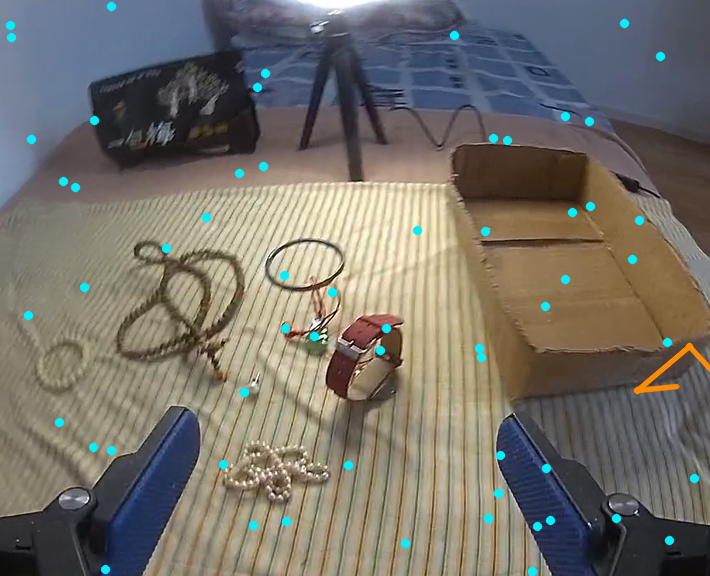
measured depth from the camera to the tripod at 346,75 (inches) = 17.9
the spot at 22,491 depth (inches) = 8.8
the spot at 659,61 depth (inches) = 52.1
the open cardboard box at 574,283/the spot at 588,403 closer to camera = spot at 588,403
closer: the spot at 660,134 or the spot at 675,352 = spot at 675,352
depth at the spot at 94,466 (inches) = 9.5
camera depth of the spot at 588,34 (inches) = 53.2
